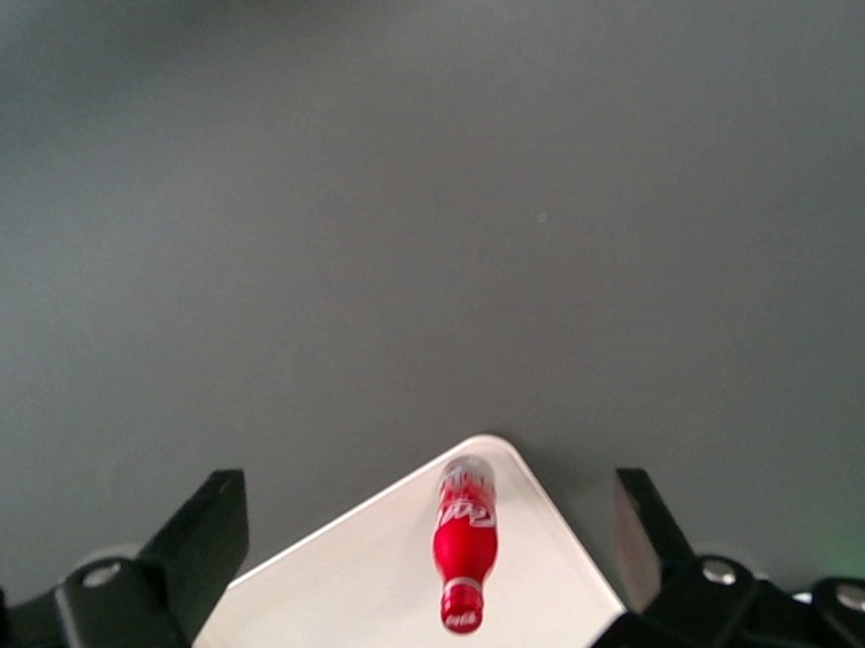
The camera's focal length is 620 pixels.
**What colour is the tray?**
White.

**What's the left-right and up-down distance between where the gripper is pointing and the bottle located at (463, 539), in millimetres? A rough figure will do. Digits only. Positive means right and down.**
[9, 175]

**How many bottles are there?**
One.

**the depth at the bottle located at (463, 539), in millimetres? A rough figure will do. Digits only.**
439

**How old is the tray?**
Can't tell from the photo.

